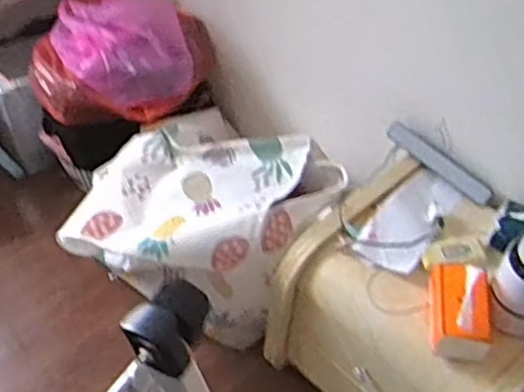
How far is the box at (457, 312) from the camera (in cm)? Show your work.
Edges: (460, 263), (462, 361)
Real span ~ 17.5 cm
Span in the image = sqrt((462 - 460)**2 + (361 - 263)**2) = 98 px
Focal length ~ 670 px
Distance = focal length * real span / span in the image = 670 * 17.5 / 98 = 119.6 cm
